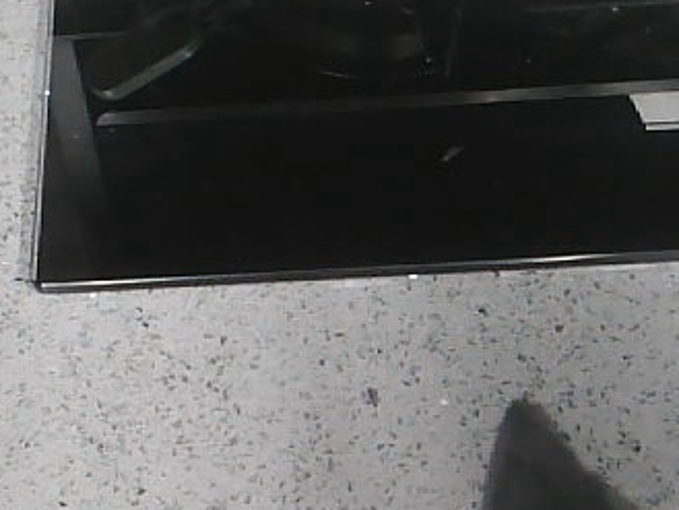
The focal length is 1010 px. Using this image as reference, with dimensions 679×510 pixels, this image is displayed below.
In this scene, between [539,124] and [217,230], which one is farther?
[539,124]

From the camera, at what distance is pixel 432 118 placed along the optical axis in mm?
375

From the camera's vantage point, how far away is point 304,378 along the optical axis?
318 millimetres

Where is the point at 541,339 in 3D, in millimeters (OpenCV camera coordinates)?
(64, 27, 330)

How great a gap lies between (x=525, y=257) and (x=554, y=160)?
0.142ft

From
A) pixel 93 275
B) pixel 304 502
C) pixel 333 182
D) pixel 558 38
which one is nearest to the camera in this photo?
pixel 304 502

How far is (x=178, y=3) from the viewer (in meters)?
0.405

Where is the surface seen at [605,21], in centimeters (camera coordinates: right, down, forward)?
(10.2, -9.0, 40.4)

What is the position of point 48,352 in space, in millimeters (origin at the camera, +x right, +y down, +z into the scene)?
(-94, 31, 319)

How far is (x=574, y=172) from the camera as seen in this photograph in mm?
364

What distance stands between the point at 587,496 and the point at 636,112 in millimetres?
303

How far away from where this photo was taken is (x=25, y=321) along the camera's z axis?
1.065 ft

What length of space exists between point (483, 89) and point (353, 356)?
4.78 inches

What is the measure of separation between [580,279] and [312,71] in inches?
4.98

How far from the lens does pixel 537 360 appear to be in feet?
1.068

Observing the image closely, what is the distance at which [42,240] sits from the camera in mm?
340

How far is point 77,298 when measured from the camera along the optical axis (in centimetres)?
33.0

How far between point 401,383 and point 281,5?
0.169 meters

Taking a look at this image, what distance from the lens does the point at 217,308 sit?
0.330m

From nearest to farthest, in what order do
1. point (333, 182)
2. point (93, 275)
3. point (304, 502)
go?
point (304, 502)
point (93, 275)
point (333, 182)

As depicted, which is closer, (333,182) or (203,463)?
(203,463)

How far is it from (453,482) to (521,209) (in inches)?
4.02

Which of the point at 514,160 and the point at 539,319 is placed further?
the point at 514,160
